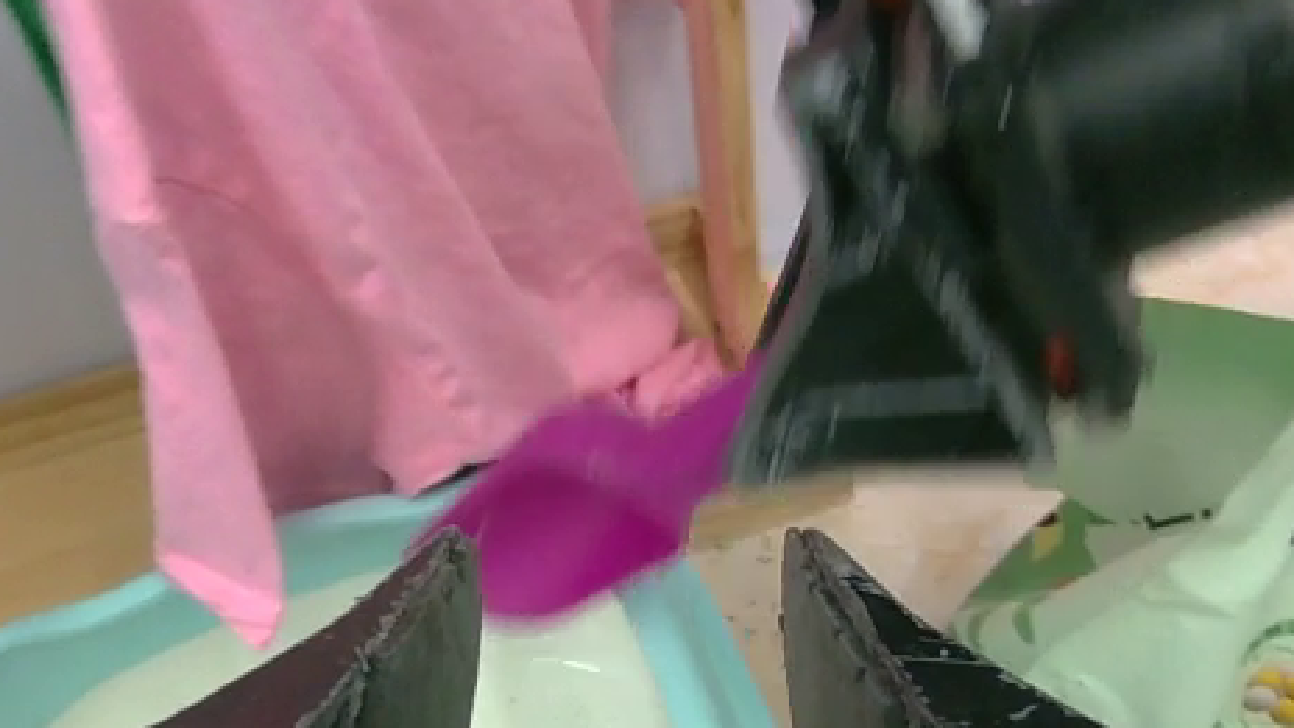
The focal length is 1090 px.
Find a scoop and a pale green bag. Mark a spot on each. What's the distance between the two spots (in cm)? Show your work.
Scoop: at (575, 478), depth ≈ 32.7 cm
Pale green bag: at (1259, 584), depth ≈ 29.0 cm
Offset in the image plane ≈ 18.7 cm
Depth offset = 32.7 − 29.0 = 3.7 cm
Distance = √(offset in the image plane² + depth offset²) = √(18.7² + 3.7²) = 19.1 cm
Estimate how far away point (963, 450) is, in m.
0.24
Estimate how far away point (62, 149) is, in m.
0.58
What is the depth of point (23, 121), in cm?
56.7
